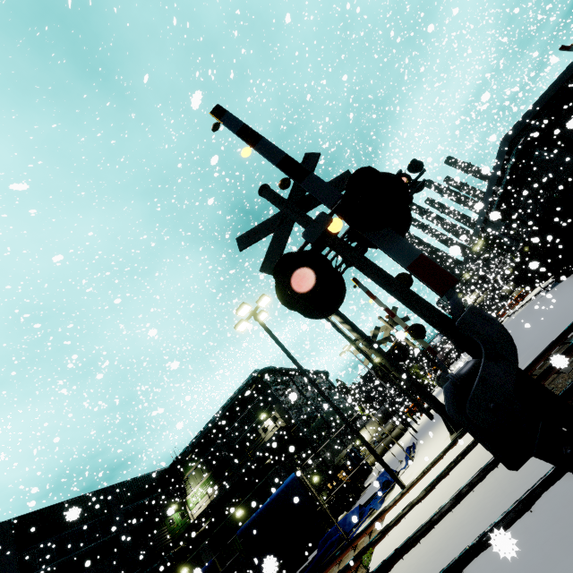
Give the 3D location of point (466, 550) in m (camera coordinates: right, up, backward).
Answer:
(2.36, -3.47, -3.77)

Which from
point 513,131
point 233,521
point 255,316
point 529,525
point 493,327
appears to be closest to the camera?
point 493,327

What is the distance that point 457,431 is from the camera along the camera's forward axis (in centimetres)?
1011

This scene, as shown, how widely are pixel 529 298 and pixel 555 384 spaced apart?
40097mm

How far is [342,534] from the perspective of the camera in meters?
11.3

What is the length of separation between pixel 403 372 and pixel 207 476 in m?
30.5

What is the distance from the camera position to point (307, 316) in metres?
3.75

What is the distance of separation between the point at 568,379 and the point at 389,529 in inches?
229

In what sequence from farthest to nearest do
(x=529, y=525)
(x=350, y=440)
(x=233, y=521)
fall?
(x=350, y=440) > (x=233, y=521) > (x=529, y=525)

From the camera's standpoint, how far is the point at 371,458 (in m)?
31.9

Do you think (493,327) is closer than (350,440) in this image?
Yes

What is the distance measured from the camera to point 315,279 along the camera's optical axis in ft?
10.8

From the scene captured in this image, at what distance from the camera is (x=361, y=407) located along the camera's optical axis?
66438 millimetres

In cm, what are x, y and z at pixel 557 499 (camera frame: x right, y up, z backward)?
(316, -248, -335)

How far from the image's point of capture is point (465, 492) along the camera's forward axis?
18.1ft

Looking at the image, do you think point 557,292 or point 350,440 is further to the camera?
point 350,440

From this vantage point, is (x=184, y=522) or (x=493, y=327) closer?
(x=493, y=327)

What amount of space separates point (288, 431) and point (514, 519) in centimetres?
2836

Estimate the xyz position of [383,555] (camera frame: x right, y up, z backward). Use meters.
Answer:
(2.24, -6.20, -6.60)

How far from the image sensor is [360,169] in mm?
3102

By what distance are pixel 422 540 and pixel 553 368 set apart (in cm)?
530

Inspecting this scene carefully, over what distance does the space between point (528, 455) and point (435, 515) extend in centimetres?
485

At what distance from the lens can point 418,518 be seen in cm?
665
